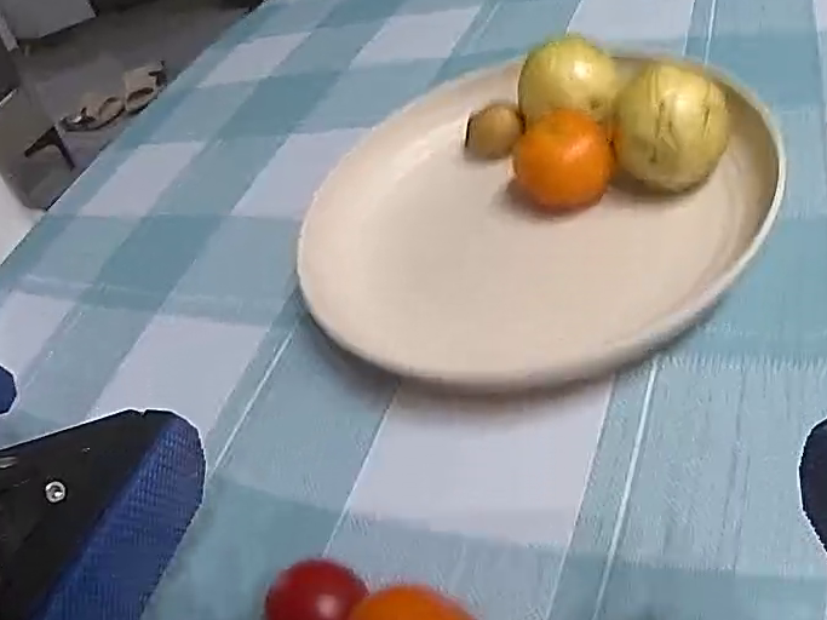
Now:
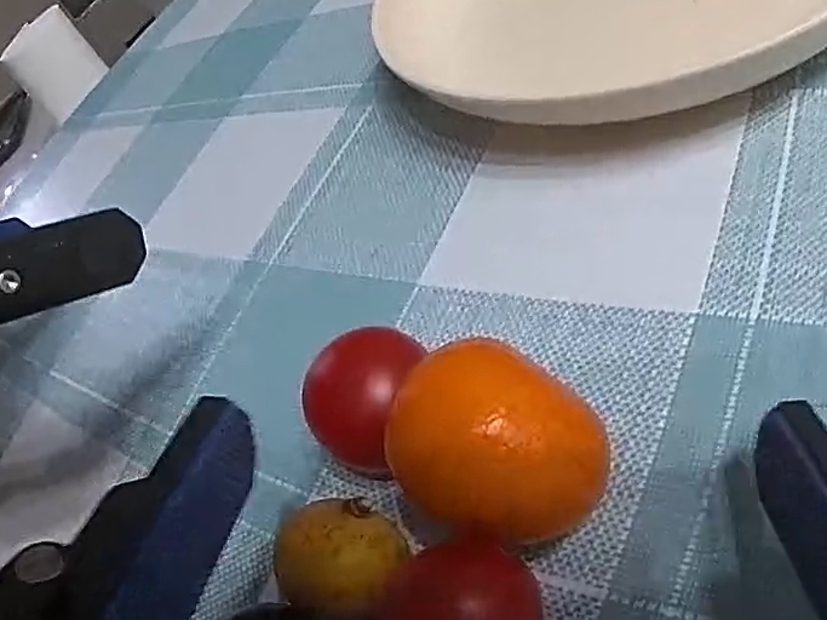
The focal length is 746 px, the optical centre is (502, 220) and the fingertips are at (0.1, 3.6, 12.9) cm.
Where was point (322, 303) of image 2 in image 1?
[262, 516]
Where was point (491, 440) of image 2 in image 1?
out of view
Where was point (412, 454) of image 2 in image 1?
out of view
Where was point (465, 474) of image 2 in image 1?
out of view
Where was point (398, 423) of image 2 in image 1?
out of view
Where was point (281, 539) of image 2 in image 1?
out of view
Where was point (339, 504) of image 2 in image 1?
out of view
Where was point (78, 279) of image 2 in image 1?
[107, 485]
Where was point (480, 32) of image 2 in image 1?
[390, 282]
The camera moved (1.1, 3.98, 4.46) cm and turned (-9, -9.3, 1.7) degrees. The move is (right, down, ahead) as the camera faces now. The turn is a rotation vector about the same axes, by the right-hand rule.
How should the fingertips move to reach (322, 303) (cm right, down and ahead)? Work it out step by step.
In image 1: (262, 516)
Lens distortion: too large to triangulate
Estimated depth ≈ 20.1 cm
Right of the camera ≈ -5.0 cm
Down from the camera ≈ 2.3 cm
Offset = (right, down, depth) - fingertips = (-5.0, 2.3, 20.1) - (0.1, 3.6, 12.9) = (-5.1, -1.3, 7.2) cm
Is that point where the fingertips would close? no
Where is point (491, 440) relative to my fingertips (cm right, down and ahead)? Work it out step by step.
In image 1: out of view, so can't triangulate
Estimated depth ≈ 11.2 cm
Right of the camera = (x - centre x) · depth / focal length = (491 - 502) · 11.2 / 746 = -0.2 cm
Down from the camera = (y - centre y) · depth / focal length = (440 - 220) · 11.2 / 746 = 3.3 cm
Offset = (right, down, depth) - fingertips = (-0.2, 3.3, 11.2) - (0.1, 3.6, 12.9) = (-0.3, -0.3, -1.7) cm
Is that point where the fingertips would close? yes
